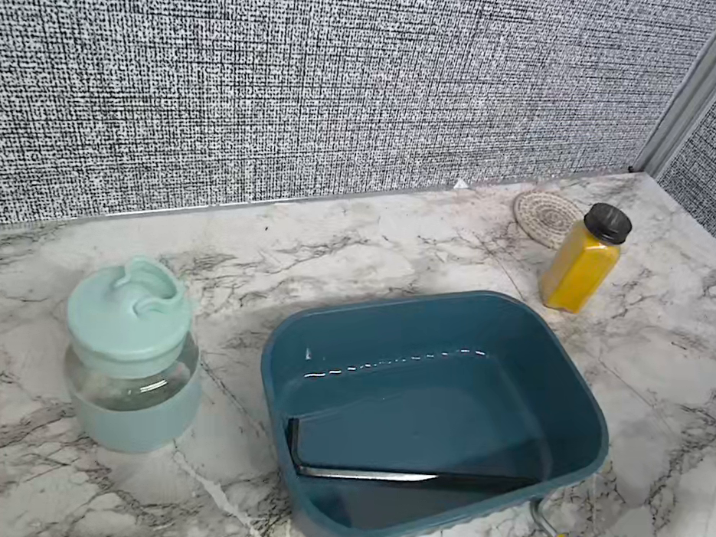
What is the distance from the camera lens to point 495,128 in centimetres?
65.9

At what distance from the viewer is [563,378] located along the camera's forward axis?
40.8 centimetres

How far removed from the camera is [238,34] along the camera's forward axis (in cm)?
46.7

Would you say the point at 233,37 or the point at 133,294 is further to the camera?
the point at 233,37

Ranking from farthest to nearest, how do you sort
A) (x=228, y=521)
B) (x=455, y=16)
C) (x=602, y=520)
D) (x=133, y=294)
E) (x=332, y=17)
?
(x=455, y=16)
(x=332, y=17)
(x=602, y=520)
(x=228, y=521)
(x=133, y=294)

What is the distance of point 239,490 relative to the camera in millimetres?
336

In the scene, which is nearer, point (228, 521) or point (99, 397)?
point (99, 397)

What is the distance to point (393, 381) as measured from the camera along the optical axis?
42.3cm

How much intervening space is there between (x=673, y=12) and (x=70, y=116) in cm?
69.8

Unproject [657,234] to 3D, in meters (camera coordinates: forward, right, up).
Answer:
(0.685, 0.401, 0.040)

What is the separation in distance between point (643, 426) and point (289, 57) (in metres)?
0.458

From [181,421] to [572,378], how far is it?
11.66 inches

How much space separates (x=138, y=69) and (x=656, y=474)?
0.546m

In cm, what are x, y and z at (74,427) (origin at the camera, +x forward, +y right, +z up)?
(34.0, -19.0, -10.1)

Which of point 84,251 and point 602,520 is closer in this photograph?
point 602,520

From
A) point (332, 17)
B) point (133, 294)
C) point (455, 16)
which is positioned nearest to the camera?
point (133, 294)

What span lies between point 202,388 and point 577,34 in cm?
56.0

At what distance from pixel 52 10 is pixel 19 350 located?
0.775ft

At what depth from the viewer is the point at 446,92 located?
593 millimetres

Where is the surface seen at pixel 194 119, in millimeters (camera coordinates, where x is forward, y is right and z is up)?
(495, -151, 128)

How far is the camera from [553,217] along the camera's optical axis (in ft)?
2.127

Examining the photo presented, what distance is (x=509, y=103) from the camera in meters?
0.643

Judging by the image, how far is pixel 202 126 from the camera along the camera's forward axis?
0.501 m
